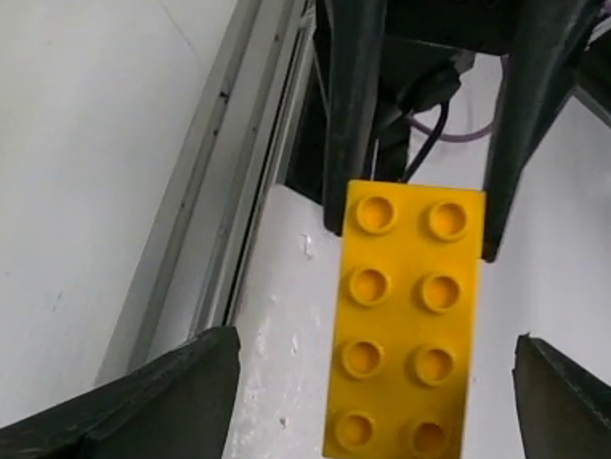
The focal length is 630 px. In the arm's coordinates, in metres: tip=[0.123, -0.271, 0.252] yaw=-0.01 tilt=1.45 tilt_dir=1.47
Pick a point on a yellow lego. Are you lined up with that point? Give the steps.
Yellow lego: pixel (414, 238)
Spot straight below the gripper: (372, 347)
Error right in the picture ≈ -0.005 m (measured parallel to the ground, though from here the point appears right of the landing spot)
Error up in the picture ≈ 0.018 m
Picture right, in the arm's axes = (cos(yaw), sin(yaw)) = (cos(-0.01), sin(-0.01)) = (1.000, -0.010)
Picture up, in the arm's axes = (-sin(yaw), cos(yaw)) = (0.010, 1.000)
Move = error right × picture right + error up × picture up = -0.005 × (1.000, -0.010) + 0.018 × (0.010, 1.000) = (-0.005, 0.018) m
Target = tip + move = (0.123, -0.271) + (-0.005, 0.018) = (0.118, -0.253) m
Length of the move = √((-0.005)² + 0.018²) = 0.019 m
Lined up (within 0.02 m)? 0.019 < 0.02, so yes
